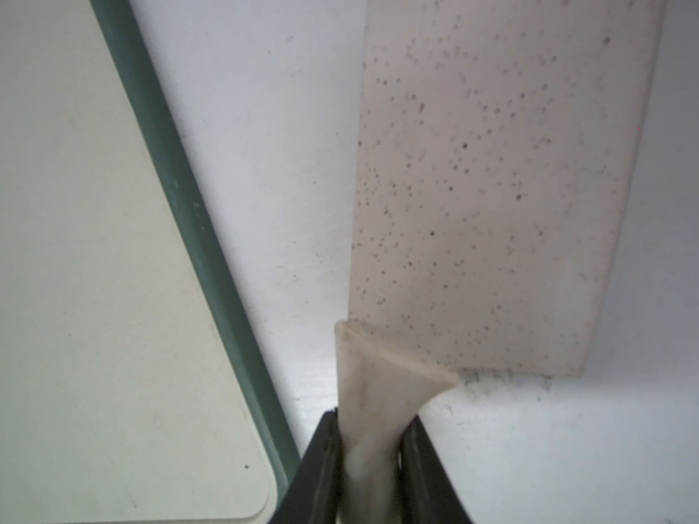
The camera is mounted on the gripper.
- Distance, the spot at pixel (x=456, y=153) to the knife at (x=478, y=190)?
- ~0.5 inches.
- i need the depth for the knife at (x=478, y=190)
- ~3.2 inches.
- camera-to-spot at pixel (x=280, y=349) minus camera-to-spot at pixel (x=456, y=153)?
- ~1.7 inches.
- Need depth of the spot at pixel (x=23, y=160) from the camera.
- ~5.7 inches.
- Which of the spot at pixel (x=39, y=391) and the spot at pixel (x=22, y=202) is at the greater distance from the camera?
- The spot at pixel (x=39, y=391).
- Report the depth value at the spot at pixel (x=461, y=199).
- ~3.3 inches.
